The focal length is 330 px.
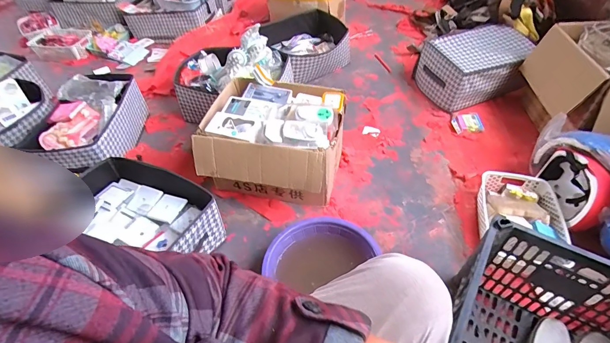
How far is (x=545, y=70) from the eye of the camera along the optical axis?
1.237 metres

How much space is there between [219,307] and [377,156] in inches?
40.13

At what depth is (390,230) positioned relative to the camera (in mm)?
1009

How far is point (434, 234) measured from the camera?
994 mm

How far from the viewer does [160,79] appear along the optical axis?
5.785ft

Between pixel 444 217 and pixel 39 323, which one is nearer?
pixel 39 323

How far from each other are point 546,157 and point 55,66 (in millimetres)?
2556

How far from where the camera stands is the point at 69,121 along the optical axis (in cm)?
122.9

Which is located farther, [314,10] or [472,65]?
[314,10]

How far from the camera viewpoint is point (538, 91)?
4.194ft

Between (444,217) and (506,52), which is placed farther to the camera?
(506,52)

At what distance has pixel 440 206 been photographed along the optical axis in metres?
1.062

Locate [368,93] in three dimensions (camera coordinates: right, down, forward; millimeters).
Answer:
(288, -355, 1525)

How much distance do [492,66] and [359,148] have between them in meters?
0.593

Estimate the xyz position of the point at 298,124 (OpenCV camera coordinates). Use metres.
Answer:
(-0.018, -0.128, 0.900)

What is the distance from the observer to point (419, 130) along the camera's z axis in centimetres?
131.1

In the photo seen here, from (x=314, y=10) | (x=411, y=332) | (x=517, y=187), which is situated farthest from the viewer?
(x=314, y=10)

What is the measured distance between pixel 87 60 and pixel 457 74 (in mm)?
2170

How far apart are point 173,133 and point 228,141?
591 millimetres

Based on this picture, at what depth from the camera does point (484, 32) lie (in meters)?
1.424

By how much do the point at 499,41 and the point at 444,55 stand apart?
9.88 inches

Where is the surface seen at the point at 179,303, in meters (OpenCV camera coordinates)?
(-0.095, 0.100, 0.254)

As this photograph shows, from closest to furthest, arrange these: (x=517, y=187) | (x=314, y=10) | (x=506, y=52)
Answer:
(x=517, y=187) → (x=506, y=52) → (x=314, y=10)
